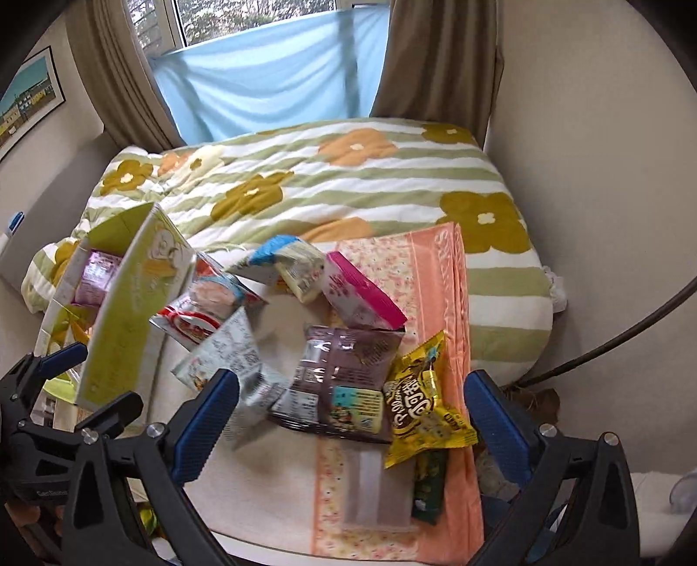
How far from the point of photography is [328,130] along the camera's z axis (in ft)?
3.100

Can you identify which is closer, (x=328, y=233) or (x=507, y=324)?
(x=507, y=324)

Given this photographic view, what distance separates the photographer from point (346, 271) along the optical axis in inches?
10.38

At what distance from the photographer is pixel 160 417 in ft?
0.873

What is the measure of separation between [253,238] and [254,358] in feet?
1.582

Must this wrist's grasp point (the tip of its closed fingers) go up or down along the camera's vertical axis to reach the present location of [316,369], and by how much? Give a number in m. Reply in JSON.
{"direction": "down", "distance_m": 0.028}

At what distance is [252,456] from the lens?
0.244m

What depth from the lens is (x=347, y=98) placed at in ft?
3.725

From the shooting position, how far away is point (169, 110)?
1016mm

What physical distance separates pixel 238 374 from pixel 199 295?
10.9cm

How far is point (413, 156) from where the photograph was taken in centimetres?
82.1

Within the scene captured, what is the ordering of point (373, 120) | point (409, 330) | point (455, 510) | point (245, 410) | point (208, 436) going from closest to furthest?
1. point (208, 436)
2. point (455, 510)
3. point (245, 410)
4. point (409, 330)
5. point (373, 120)

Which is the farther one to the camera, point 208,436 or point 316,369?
point 316,369

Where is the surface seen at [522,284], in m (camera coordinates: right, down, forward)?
(0.385, -0.029, 0.499)

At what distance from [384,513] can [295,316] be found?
0.821 ft

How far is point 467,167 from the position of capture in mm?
753

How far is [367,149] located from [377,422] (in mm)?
921

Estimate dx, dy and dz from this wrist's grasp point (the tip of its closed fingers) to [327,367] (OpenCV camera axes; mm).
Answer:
(-19, 26, 102)

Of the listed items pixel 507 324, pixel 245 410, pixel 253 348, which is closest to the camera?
pixel 245 410

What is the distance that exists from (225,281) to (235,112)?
56.70 inches

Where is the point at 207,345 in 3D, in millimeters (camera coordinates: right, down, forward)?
(-151, 52, 257)

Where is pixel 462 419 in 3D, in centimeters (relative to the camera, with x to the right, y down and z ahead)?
(8.7, 9.3, 17.5)

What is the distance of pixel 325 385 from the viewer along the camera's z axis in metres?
0.224

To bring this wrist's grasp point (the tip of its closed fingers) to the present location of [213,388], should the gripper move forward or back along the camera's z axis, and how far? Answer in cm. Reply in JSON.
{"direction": "back", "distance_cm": 4.3}

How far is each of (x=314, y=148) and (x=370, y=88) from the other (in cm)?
60.5

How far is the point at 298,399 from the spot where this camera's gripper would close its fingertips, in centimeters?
12.0
